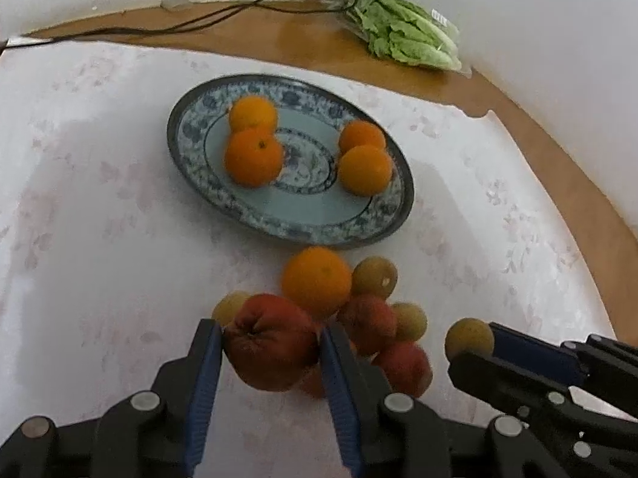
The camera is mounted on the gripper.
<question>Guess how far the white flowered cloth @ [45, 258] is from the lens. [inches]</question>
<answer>6.7 inches.</answer>
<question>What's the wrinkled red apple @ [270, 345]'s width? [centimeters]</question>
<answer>2.9 centimeters.</answer>
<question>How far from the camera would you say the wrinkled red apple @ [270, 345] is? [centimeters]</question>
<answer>10.8 centimeters.</answer>
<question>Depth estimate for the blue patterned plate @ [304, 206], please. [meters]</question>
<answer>0.232 meters.</answer>
